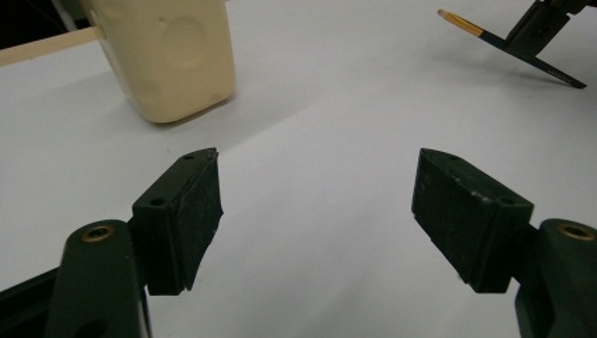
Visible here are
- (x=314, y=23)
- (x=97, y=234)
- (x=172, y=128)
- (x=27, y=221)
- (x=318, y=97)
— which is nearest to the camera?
(x=97, y=234)

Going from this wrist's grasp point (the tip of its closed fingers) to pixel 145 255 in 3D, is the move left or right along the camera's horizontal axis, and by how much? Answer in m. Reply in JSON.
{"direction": "left", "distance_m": 0.041}

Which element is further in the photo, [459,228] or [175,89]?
[175,89]

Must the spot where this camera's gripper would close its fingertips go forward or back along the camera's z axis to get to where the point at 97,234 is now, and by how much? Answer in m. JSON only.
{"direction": "back", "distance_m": 0.037}

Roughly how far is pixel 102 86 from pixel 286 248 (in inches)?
9.57

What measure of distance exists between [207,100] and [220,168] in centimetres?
6.7

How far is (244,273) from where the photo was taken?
0.161 meters

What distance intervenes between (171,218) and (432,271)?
0.144m

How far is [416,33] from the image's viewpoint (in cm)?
36.1

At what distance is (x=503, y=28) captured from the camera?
0.372 meters

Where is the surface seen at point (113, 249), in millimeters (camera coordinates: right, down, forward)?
(-39, 17, 63)

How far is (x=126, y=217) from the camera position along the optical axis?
0.606 feet

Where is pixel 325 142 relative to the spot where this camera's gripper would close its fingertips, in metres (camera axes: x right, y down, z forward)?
(0.016, -0.015, 0.123)

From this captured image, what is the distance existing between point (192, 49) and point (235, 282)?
0.516 ft

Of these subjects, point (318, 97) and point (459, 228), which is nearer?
point (459, 228)

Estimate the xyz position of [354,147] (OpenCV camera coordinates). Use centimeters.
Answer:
(4.1, -1.6, 22.8)

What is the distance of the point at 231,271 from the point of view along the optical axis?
6.38 inches

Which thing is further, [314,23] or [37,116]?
[314,23]

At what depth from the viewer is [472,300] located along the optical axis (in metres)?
0.152

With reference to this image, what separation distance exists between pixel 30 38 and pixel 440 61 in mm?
1931

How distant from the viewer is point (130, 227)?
0.238 feet

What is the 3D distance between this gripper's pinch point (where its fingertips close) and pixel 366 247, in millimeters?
88

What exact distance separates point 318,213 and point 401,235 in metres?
0.050

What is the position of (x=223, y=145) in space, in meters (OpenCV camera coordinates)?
(-0.056, -0.017, 0.228)

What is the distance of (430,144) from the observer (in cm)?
23.0

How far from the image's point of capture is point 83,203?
192 mm

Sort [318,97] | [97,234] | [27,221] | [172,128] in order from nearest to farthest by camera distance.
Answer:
[97,234] → [27,221] → [172,128] → [318,97]
